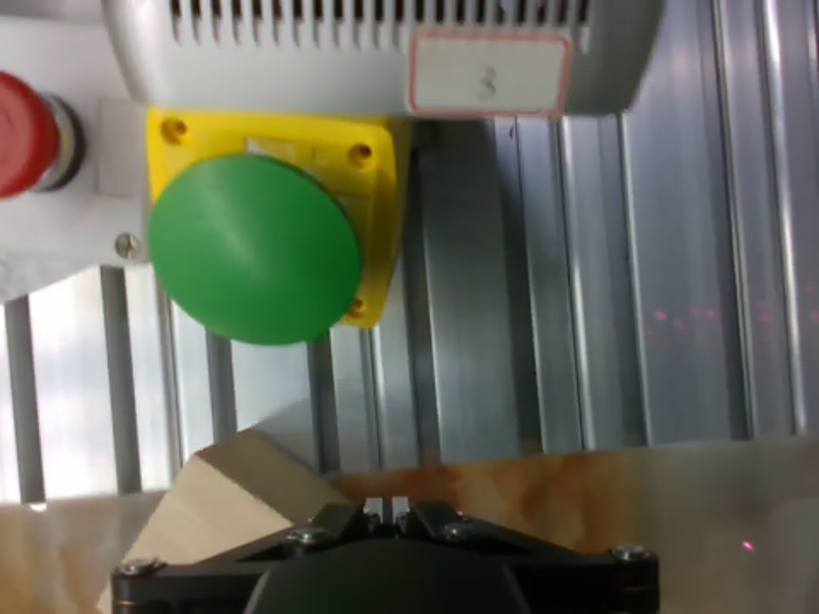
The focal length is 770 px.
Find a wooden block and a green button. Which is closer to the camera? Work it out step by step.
Wooden block: pixel (244, 493), depth ≈ 23.1 cm
Green button: pixel (251, 237), depth ≈ 20.3 cm
Compare the depths: 20.3 < 23.1
Closer: green button
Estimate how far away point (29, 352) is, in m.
0.31
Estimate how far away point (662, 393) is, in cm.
29.7
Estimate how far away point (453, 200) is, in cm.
30.1
